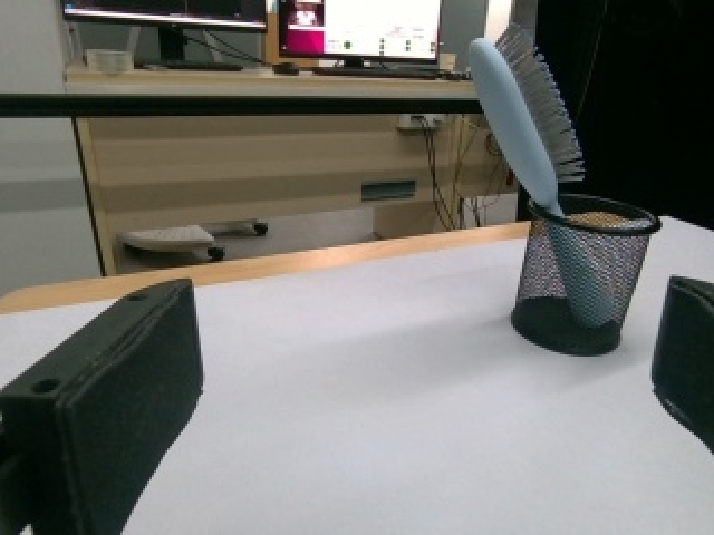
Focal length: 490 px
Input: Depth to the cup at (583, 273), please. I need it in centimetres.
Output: Approximately 32.1 cm
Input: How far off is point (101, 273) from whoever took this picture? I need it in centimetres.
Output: Approximately 135.7 cm
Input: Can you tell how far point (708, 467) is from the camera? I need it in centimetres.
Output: Approximately 24.9 cm
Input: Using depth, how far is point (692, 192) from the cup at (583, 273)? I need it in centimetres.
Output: Approximately 131.6 cm
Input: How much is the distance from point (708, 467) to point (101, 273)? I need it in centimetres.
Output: Approximately 142.5 cm
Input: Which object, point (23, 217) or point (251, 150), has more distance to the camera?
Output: Point (251, 150)
